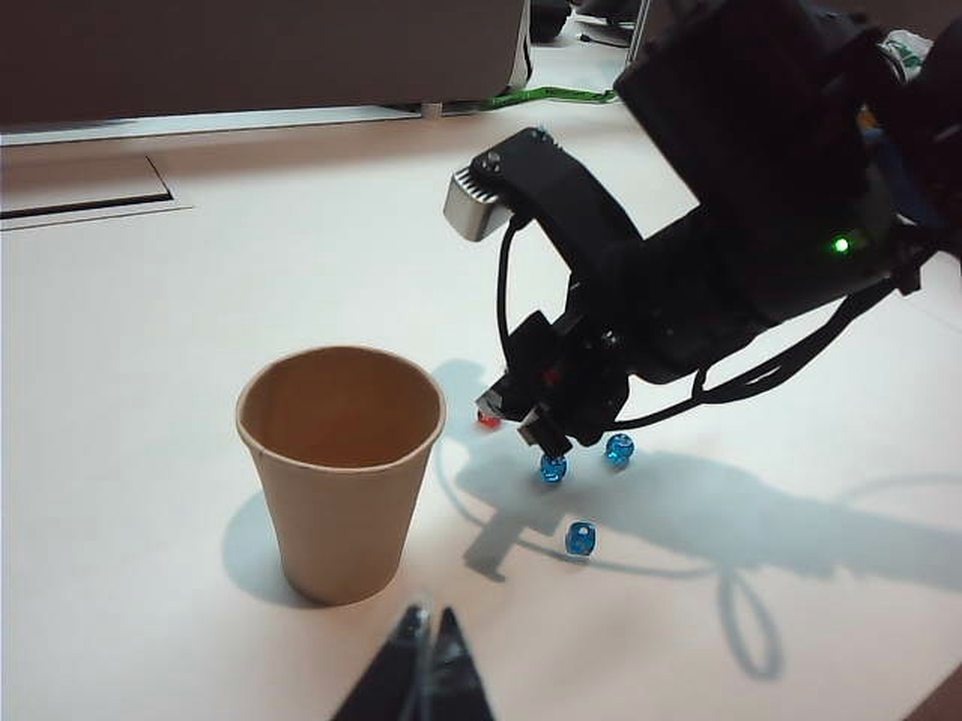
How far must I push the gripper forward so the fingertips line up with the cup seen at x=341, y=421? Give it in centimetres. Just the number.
19
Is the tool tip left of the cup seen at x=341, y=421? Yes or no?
no
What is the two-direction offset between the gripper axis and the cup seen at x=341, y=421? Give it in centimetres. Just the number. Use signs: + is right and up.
-6, -9
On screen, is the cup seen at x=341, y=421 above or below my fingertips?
above
